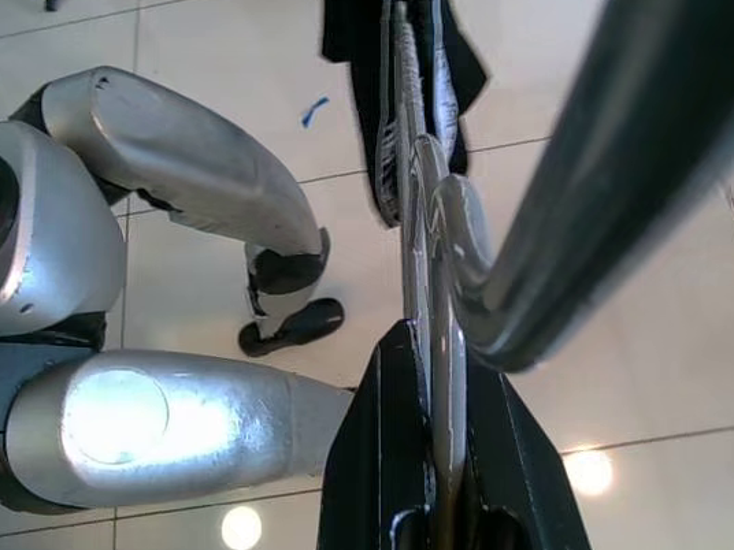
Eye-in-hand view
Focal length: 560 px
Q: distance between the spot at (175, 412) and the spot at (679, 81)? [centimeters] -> 31.3 centimeters
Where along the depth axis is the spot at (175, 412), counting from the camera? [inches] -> 12.4 inches
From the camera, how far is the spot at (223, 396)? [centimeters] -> 33.7 centimeters
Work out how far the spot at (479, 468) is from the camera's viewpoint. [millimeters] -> 68 millimeters
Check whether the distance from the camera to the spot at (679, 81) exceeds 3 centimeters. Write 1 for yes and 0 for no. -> 1
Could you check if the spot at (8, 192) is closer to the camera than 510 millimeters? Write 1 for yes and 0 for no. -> 1
